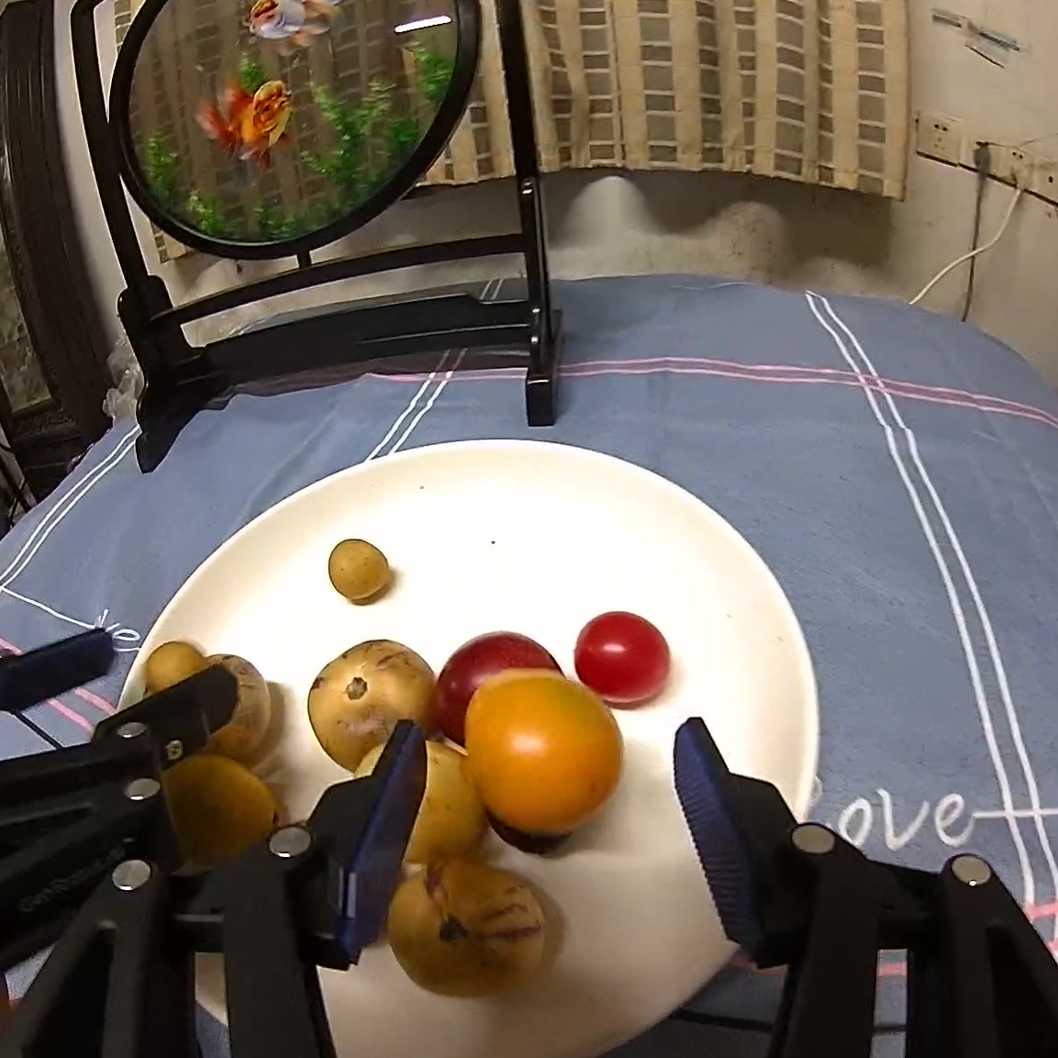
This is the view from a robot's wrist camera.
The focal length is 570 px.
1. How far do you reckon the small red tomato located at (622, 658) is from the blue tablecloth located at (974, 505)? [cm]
21.8 cm
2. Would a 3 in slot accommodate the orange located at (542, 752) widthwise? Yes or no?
Yes
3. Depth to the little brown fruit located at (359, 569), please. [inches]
8.9 in
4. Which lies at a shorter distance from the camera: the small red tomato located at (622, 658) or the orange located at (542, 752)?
The orange
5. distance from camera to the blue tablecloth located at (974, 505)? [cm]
23.4 cm
